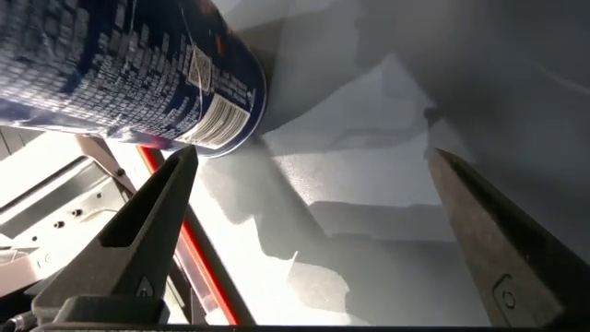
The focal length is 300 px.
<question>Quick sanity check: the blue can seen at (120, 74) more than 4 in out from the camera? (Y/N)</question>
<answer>N</answer>
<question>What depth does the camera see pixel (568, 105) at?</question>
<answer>0.136 m</answer>
